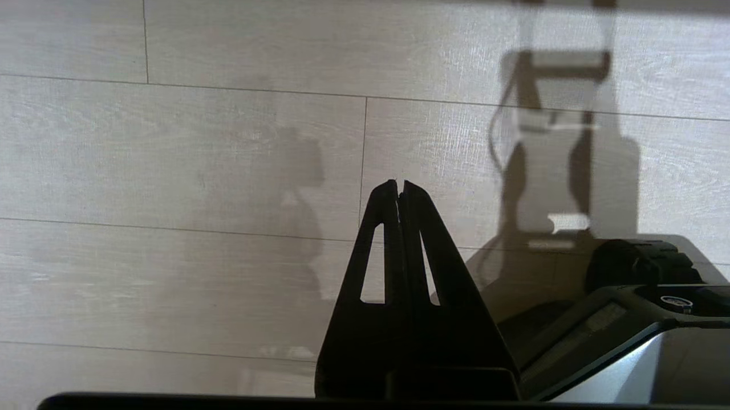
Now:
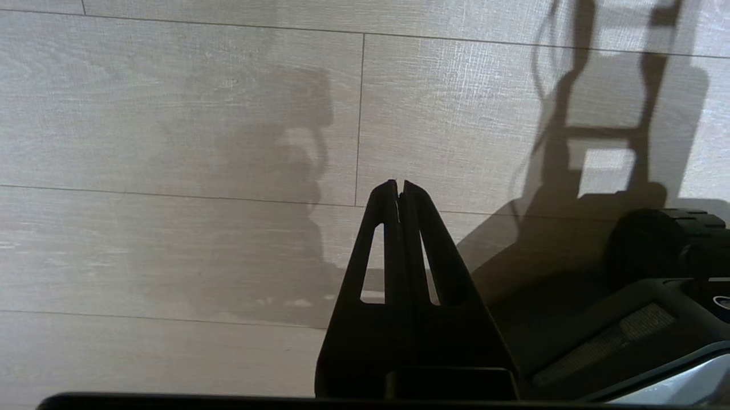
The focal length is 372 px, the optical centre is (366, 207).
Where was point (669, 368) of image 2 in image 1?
[625, 347]
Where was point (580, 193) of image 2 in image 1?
[555, 229]
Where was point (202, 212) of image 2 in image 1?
[222, 246]
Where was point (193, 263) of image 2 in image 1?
[209, 295]
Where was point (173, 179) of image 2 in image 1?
[200, 216]
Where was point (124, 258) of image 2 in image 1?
[146, 290]
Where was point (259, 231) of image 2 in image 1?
[271, 264]
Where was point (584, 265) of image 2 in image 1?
[567, 297]
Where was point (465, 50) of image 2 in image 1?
[447, 110]
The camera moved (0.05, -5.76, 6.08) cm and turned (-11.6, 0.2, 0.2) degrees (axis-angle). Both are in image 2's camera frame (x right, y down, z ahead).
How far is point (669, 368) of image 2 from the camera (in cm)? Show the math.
Match in image 1: (625, 347)
Lens distortion: small
With the camera's turn undone = (625, 347) rotated by (11.6, -0.2, -0.2) degrees = (610, 265)
Parallax in y = 265 - 368 = -103 px
Pixels from centre = 265 - 207 = 58 px
Depth = (focal length * move down - pixels from centre * move ahead) / parallax = (372 * (-5.76) - 58 * 6.08) / (-103) = (-2142.72 - 352.64) / (-103) = -2495.36 / (-103) = 24.2 cm
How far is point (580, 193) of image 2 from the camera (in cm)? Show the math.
Match in image 1: (555, 229)
Lens distortion: small
With the camera's turn undone = (555, 229) rotated by (11.6, -0.2, -0.2) degrees = (555, 153)
Parallax in y = 153 - 193 = -40 px
Pixels from centre = 153 - 207 = -54 px
Depth = (focal length * move down - pixels from centre * move ahead) / parallax = (372 * (-5.76) - (-54) * 6.08) / (-40) = (-2142.72 - (-328.32)) / (-40) = -1814.4 / (-40) = 45.4 cm
